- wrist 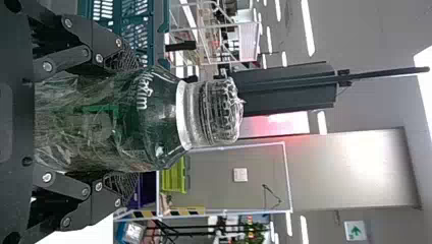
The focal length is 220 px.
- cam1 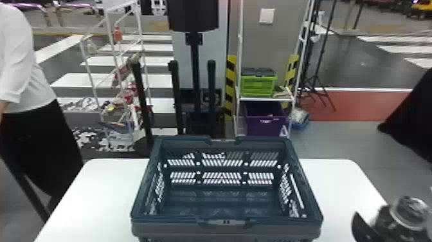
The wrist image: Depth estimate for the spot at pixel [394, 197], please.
6.3 ft, roughly.
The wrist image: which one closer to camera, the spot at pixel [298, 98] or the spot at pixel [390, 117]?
The nearer one is the spot at pixel [298, 98].
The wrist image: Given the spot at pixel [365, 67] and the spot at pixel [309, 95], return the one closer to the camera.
Closer: the spot at pixel [309, 95]
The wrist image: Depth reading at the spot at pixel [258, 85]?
About 4.8 ft.
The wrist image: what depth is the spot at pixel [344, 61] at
That's 9.8 ft.
